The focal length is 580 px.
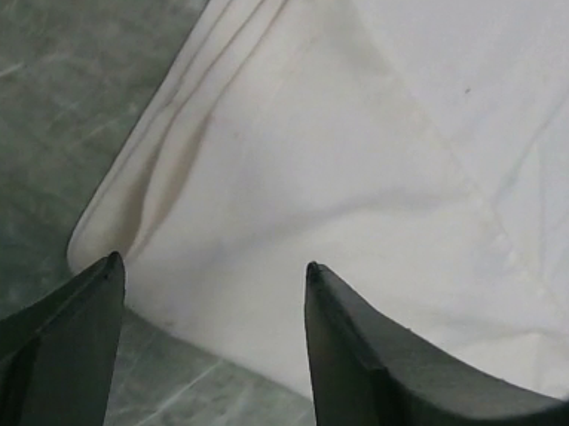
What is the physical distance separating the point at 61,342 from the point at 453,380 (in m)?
0.062

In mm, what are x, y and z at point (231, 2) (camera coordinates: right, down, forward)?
(-17, -67, 183)

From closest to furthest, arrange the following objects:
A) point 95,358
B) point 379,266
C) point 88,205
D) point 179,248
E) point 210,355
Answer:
point 95,358 → point 88,205 → point 179,248 → point 210,355 → point 379,266

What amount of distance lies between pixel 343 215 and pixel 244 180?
0.177ft

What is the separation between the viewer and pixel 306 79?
0.210 m

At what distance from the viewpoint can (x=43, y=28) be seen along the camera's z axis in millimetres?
150

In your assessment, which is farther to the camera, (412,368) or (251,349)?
(251,349)

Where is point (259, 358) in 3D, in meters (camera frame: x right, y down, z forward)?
(-0.010, 0.058, 0.233)

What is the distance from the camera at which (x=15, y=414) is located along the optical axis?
77mm

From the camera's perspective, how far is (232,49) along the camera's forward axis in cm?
18.8

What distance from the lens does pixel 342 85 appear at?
0.728 feet

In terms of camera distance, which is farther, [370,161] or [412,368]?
[370,161]

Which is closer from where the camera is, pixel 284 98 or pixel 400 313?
pixel 284 98

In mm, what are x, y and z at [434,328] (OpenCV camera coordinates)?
(76, 59, 305)

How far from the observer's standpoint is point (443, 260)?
11.53 inches

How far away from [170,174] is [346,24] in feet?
0.287

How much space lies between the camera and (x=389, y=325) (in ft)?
0.335

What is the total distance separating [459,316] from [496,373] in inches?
2.70

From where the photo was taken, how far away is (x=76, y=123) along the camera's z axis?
0.533ft

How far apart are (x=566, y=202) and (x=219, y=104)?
253 mm

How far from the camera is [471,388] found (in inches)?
2.99

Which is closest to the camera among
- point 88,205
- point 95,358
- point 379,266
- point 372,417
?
point 372,417
